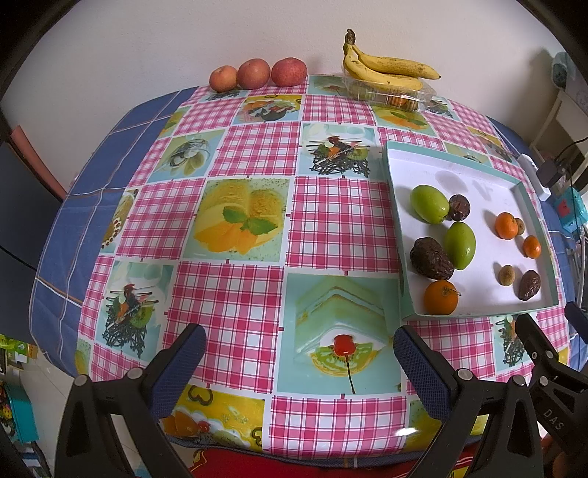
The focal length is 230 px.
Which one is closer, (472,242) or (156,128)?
(472,242)

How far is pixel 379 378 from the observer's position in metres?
0.175

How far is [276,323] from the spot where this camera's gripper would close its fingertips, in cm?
8.0

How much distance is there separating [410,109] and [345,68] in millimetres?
153

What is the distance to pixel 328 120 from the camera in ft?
1.042

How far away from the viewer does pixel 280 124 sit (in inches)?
12.66

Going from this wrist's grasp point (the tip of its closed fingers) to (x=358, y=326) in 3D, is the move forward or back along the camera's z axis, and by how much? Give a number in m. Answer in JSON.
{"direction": "forward", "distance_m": 0.069}

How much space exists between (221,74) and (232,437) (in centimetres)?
62.9

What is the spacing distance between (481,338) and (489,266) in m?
0.094

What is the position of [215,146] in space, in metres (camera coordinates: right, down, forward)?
(-0.131, -0.178, 0.312)

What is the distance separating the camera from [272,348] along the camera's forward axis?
19.3 centimetres

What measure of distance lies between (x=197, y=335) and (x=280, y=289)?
128 millimetres

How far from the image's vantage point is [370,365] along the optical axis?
182 millimetres

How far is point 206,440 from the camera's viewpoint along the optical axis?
0.151 metres

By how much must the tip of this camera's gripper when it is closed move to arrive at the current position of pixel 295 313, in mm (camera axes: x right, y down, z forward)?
(-2, 17, 76)

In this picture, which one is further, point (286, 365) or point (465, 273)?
point (465, 273)

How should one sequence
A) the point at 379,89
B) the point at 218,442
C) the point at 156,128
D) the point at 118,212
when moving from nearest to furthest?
the point at 218,442, the point at 118,212, the point at 379,89, the point at 156,128

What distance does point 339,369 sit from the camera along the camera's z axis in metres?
0.182

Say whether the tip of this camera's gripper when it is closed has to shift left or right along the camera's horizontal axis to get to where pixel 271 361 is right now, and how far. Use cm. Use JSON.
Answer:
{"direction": "left", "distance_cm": 2.3}

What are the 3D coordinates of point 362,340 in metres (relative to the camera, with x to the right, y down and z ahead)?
(0.060, 0.075, 0.193)

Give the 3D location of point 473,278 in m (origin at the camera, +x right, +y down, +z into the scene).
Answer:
(0.208, 0.023, 0.208)

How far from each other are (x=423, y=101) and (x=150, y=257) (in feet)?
1.734

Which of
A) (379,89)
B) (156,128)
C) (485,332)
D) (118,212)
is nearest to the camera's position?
(485,332)

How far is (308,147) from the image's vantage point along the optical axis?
0.298 meters

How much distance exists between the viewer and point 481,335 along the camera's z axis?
18.2cm

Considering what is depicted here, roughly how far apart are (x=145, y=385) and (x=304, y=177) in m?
0.271

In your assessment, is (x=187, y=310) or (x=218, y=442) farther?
(x=187, y=310)
